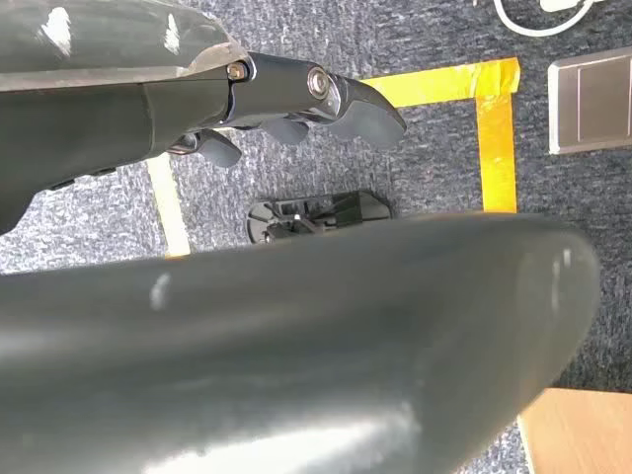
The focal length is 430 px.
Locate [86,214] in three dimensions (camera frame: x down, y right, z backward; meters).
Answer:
(-0.040, -0.410, -0.733)

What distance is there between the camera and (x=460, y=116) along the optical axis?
580 millimetres

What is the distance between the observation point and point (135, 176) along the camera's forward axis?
27.29 inches

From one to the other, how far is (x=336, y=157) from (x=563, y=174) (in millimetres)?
297

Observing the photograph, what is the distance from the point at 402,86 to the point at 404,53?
40mm

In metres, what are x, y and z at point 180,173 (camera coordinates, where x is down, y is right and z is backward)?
(-0.103, -0.220, -0.677)

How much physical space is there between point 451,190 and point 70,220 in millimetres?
648

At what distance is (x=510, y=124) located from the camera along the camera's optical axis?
22.51 inches

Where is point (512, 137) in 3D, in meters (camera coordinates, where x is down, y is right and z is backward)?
(-0.129, 0.254, -0.576)

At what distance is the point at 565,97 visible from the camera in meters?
0.552

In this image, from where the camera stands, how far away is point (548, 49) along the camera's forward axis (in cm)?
54.1

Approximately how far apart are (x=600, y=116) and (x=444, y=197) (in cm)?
20.4

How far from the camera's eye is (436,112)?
0.583 m

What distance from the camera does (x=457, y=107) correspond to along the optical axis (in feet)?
1.892

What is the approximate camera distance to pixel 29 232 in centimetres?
77.0

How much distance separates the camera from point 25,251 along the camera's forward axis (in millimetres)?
785

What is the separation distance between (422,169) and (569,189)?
0.616 feet

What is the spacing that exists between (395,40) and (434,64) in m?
0.059
